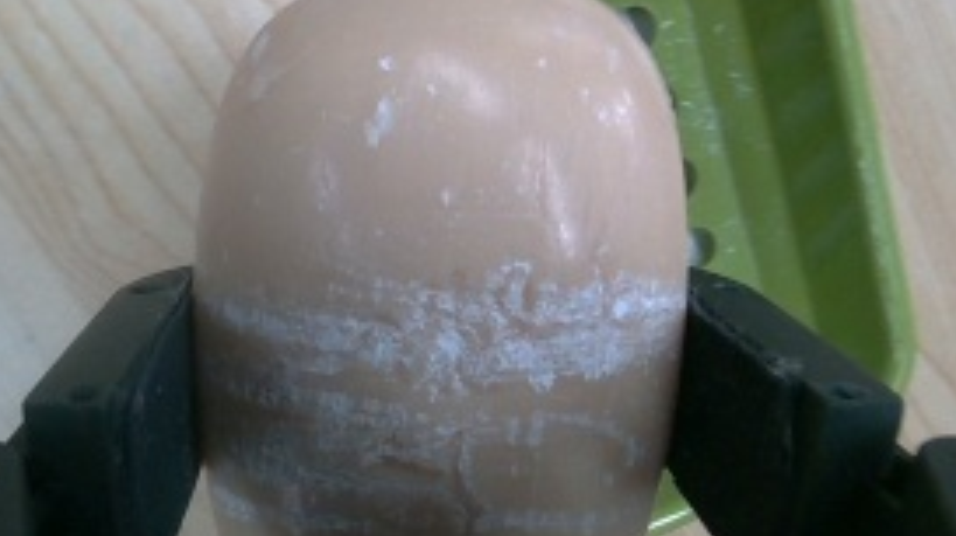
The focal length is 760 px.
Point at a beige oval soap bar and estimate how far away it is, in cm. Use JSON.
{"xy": [439, 268], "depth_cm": 6.6}
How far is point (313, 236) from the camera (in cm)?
6.7
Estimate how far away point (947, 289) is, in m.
0.204
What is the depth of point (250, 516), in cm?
7.9
